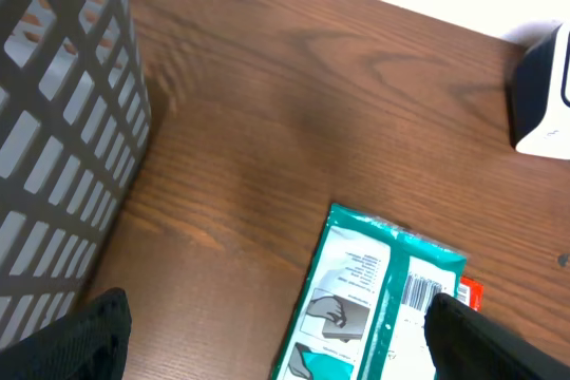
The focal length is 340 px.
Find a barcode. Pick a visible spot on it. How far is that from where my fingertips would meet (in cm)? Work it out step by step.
Where the fingertips would meet: pixel (279, 312), depth ≈ 9.5 cm
Barcode: pixel (422, 288), depth ≈ 30.9 cm
Forward = object depth − fingertip depth = 30.9 − 9.5 = 21.4 cm
Right of the fingertips ≈ 12.7 cm
Down from the fingertips ≈ 5.5 cm
Distance = √(forward² + right² + down²) = √(21.4² + 12.7² + 5.5²) = 25.5 cm
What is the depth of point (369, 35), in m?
0.411
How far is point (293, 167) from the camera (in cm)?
34.6
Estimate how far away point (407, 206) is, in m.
0.349
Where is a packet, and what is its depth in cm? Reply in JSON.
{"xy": [380, 270], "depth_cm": 30.9}
